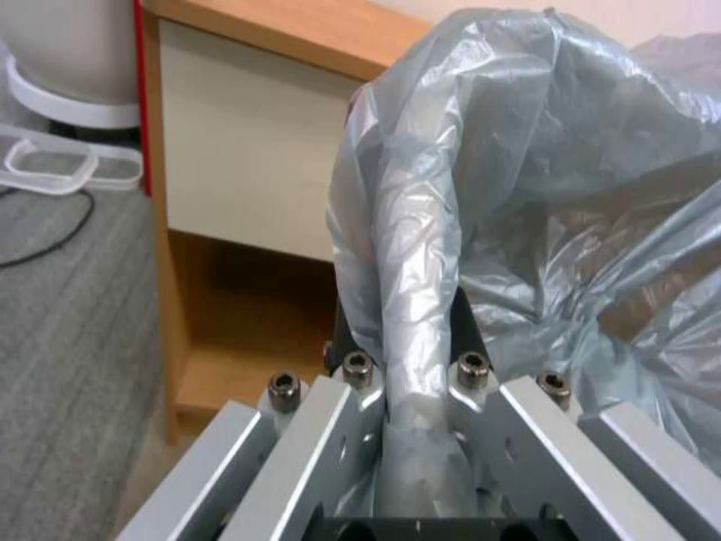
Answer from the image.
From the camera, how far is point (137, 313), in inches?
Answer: 25.1 inches or so.
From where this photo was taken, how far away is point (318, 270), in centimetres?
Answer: Estimated at 73.0 centimetres.
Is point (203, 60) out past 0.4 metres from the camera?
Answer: no
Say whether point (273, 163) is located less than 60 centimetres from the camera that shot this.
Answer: yes
